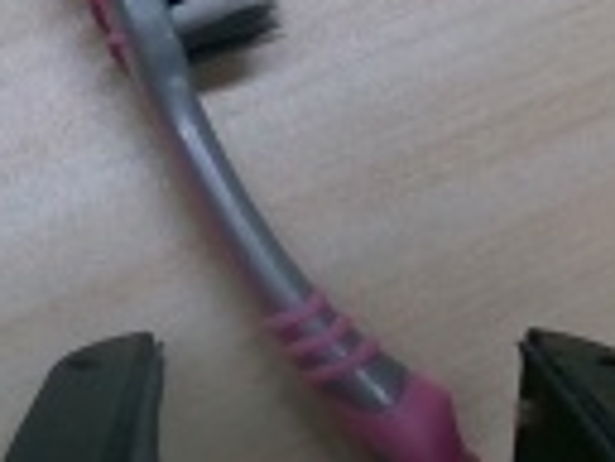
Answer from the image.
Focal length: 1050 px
the point at (7,401) camera depth	0.11 metres
the point at (300,84) z-depth	0.12 metres
distance from the point at (7,401) to the point at (112,271)	0.02 metres
depth to the point at (257,247)	0.11 metres
